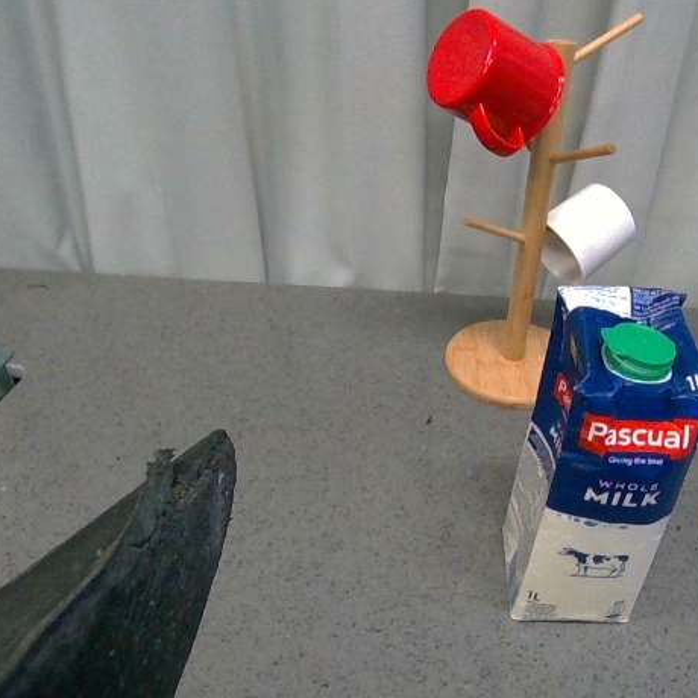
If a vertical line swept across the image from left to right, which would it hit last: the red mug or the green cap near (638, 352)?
The green cap
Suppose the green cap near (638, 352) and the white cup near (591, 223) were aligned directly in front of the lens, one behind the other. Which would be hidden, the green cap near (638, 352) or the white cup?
The white cup
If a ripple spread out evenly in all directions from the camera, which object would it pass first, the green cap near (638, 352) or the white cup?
The green cap
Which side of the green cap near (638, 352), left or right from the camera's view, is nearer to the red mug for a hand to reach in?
Left
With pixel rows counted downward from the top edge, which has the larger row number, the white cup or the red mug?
The white cup
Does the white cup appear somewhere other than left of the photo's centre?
Yes
